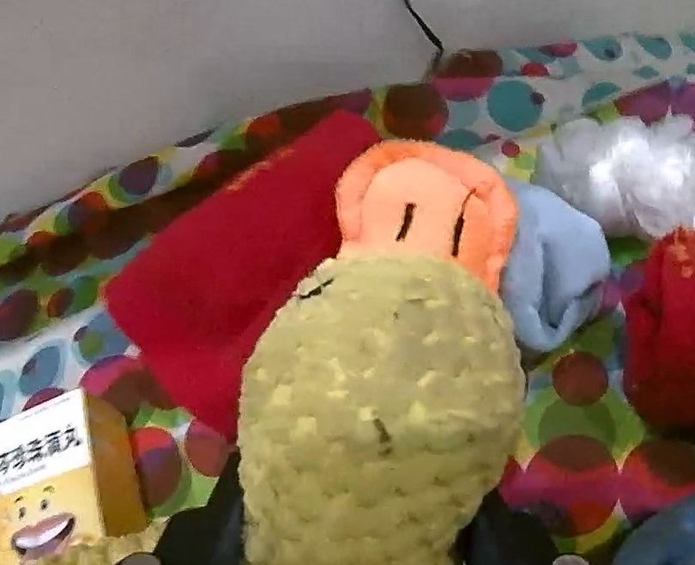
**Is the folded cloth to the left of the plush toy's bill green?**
No, it is red.

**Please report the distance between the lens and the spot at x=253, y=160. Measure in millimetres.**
Looks like 215mm.

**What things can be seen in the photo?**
Plush duck, red and blue cloths, white mesh puff, small box, dotted cloth

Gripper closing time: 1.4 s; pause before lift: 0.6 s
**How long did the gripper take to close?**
The gripper took 1.4 s to close.

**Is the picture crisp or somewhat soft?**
Somewhat soft and slightly blurry

